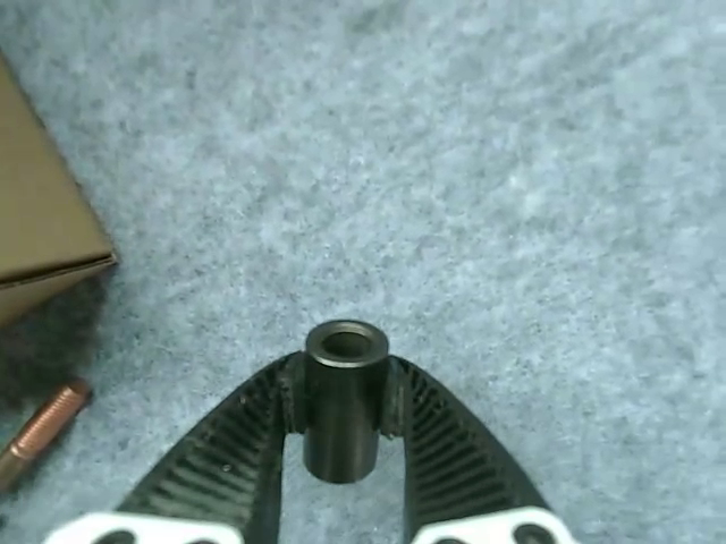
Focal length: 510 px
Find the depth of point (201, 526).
around 74 mm
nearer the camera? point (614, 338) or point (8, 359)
point (614, 338)
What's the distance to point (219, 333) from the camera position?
around 154 mm
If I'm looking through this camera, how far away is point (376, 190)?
around 139 mm
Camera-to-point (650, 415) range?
around 140 mm
